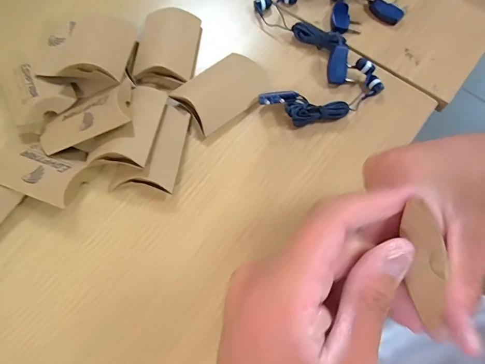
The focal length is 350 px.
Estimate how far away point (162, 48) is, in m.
0.346
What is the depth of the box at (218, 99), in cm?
33.2
